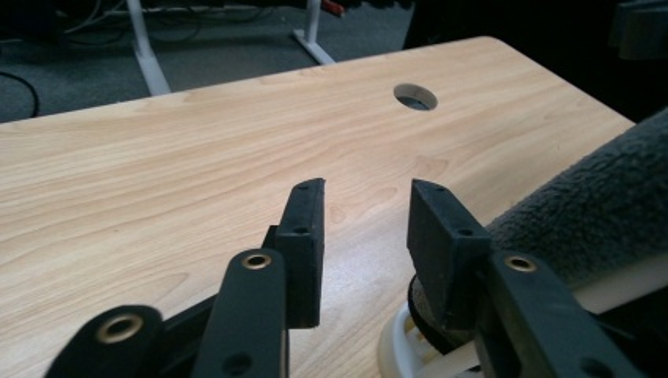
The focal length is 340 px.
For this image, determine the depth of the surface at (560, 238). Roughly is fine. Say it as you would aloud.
eight centimetres

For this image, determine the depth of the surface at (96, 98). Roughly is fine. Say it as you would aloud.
one hundred nineteen centimetres

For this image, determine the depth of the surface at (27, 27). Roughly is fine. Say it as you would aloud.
one hundred eleven centimetres

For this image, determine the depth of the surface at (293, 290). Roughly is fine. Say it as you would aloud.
eight centimetres

